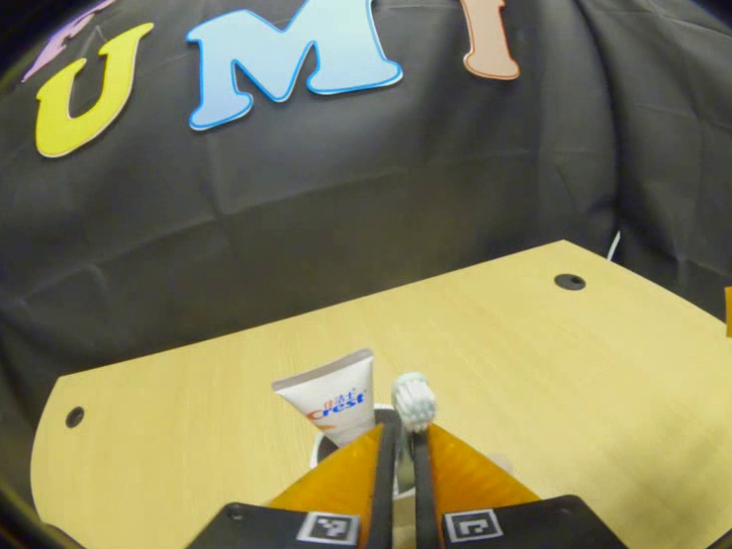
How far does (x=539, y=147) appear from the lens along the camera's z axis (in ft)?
2.205

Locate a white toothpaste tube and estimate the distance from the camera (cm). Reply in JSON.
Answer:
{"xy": [329, 402], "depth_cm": 14.4}

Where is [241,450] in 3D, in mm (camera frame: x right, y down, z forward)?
(-159, 239, 310)

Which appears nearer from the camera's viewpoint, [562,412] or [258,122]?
[562,412]

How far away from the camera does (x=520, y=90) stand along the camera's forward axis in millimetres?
605

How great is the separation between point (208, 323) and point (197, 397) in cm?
29.0

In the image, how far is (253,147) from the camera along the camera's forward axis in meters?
0.569

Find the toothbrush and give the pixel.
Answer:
(413,402)

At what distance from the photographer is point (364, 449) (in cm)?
10.7

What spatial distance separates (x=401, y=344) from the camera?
18.10 inches

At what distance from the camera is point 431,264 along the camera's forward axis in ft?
2.410

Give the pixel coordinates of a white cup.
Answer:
[323,447]

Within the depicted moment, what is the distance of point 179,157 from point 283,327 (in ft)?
1.491

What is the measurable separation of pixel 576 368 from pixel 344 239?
20.17 inches

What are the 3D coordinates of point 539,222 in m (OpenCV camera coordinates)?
(0.470, -0.170, 0.763)

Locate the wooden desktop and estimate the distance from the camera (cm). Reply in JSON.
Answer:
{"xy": [604, 374], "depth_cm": 29.9}

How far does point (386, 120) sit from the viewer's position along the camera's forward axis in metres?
0.597

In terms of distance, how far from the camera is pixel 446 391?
352 millimetres

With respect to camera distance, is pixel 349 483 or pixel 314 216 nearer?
pixel 349 483

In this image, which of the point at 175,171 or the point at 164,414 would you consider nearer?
the point at 164,414

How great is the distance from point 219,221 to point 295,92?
0.339 m
